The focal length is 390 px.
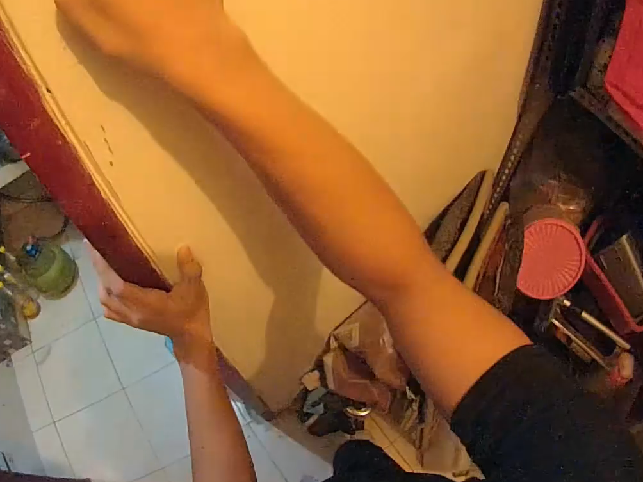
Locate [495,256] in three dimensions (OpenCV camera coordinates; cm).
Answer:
(39.6, 4.3, 82.7)

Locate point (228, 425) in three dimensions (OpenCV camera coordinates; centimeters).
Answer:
(-9.7, 22.2, 42.2)

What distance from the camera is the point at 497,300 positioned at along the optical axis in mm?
754

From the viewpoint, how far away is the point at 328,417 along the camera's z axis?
4.005ft

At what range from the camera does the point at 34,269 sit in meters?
1.58

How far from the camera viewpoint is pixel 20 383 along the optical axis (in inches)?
55.80

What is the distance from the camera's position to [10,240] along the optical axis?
4.933 feet

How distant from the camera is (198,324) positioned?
416 millimetres

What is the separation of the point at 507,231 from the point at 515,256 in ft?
0.23

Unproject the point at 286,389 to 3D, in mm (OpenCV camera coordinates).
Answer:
(-102, 526, 1326)

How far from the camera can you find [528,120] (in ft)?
2.82

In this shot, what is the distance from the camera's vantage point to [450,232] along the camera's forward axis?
2.582 feet

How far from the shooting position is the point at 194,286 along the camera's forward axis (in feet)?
1.32
